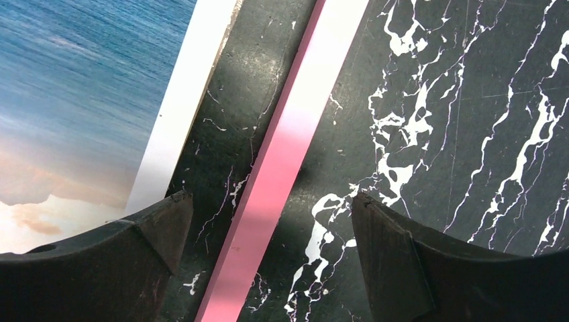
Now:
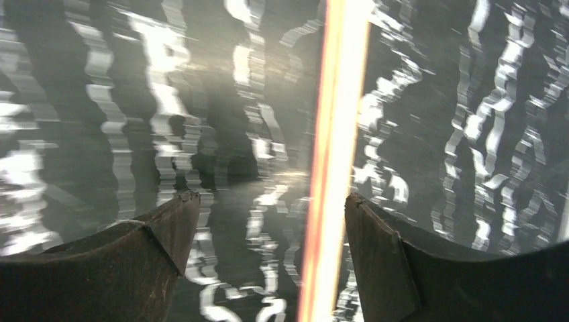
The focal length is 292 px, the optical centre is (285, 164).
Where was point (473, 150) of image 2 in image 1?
out of view
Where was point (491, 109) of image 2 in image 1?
out of view
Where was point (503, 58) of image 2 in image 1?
out of view
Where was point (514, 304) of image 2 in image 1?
on the gripper
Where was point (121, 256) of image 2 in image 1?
on the gripper
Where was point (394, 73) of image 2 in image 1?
out of view
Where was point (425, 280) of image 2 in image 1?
on the gripper
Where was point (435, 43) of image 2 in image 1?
out of view
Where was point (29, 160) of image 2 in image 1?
[407, 174]
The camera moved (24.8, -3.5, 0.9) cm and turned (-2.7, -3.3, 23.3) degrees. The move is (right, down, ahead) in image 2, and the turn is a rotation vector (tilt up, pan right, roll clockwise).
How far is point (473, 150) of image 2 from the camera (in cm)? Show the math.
In image 1: out of view, so can't triangulate
Depth ~ 26.7 cm
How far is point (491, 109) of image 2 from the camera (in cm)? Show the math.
In image 1: out of view, so can't triangulate
Depth ~ 26.3 cm
